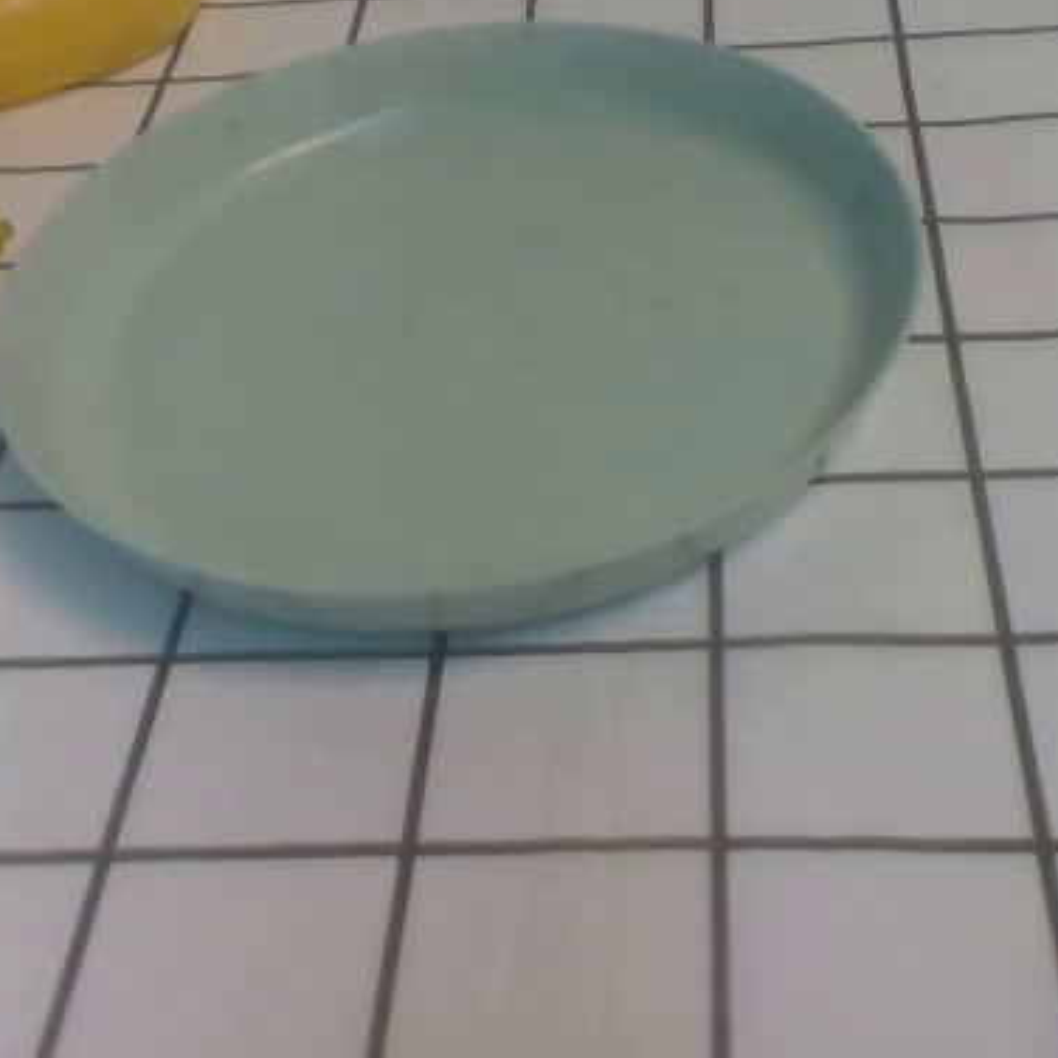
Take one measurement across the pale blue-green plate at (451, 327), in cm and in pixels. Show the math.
True size ≈ 18.8 cm
Edges: (5, 420), (915, 238)
Size in pixels = √((915 − 5)² + (420 − 238)²) = 928 px
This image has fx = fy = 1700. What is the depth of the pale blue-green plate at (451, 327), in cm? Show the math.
Distance from the camera = focal length × true size ÷ size in pixels = 1700 × 18.8 ÷ 928 = 34.4 cm
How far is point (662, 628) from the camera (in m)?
0.30
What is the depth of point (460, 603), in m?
0.29
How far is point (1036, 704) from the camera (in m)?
0.28
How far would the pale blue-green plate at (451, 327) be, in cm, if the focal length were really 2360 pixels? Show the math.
Distance from the camera = focal length × true size ÷ size in pixels = 2360 × 18.8 ÷ 928 = 47.8 cm
